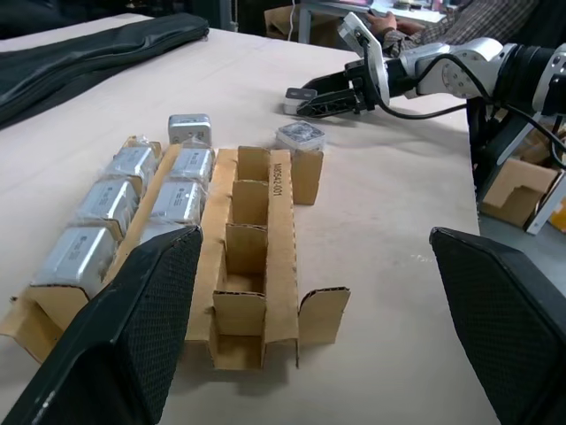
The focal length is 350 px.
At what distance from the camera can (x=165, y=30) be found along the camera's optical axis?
1.959 ft

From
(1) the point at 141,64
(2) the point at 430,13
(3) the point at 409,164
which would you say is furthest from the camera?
(2) the point at 430,13

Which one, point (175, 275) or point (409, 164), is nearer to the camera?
point (175, 275)

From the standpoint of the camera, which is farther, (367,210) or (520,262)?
(367,210)

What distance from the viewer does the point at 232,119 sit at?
1.367ft

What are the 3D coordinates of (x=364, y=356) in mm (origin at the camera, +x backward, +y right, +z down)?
(-192, 46, 79)

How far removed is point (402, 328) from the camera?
209 millimetres

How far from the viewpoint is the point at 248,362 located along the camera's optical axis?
7.01 inches

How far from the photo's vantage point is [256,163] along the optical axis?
0.279 m

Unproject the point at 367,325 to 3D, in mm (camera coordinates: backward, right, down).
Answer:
(-209, 51, 67)

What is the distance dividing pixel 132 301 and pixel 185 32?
27.01 inches

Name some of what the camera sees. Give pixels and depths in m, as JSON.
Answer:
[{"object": "cardboard divider tray", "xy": [264, 231], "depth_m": 0.207}]

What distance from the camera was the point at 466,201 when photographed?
32.2cm

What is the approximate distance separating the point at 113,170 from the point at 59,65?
287 millimetres

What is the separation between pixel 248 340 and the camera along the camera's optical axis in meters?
0.185

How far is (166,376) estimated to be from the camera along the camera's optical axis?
74mm

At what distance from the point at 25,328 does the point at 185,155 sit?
14.7 cm

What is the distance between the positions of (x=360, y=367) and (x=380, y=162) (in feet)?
0.764
